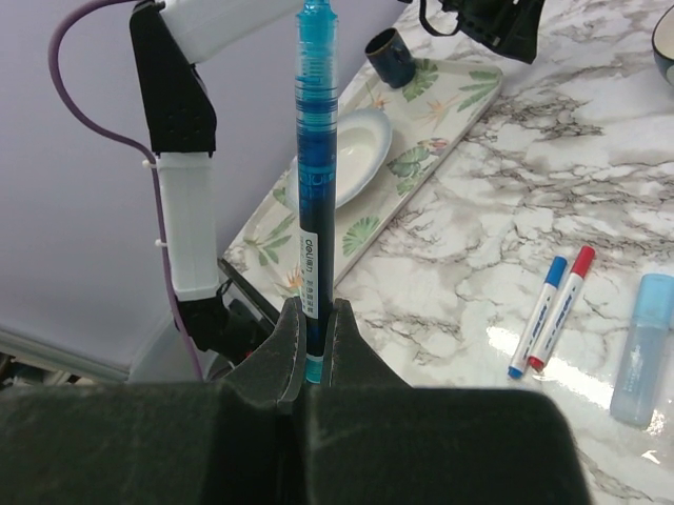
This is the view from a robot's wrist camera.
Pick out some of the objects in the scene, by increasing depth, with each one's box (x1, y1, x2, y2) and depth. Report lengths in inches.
- light blue plastic bottle: [610, 274, 674, 428]; 11.7 in
- red whiteboard marker: [529, 246, 595, 371]; 14.3 in
- floral rectangular tray: [224, 59, 502, 308]; 24.9 in
- white plate: [286, 108, 392, 213]; 26.1 in
- dark blue mug: [365, 28, 416, 88]; 26.3 in

